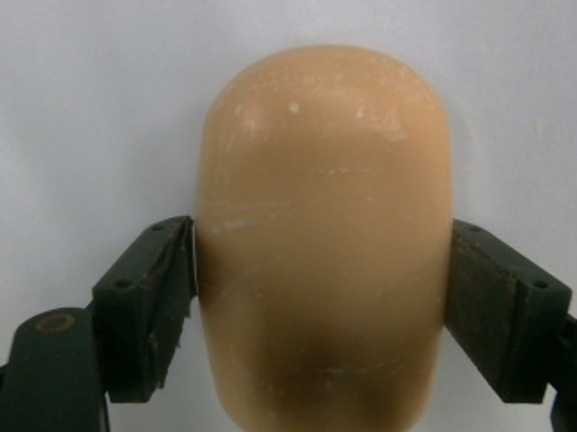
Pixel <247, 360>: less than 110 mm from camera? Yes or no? yes
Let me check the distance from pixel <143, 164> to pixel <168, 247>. 37 mm
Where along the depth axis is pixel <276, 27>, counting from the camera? 98 mm
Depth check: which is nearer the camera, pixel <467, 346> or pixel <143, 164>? pixel <467, 346>
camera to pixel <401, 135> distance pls 71 mm
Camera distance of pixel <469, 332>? 79 mm
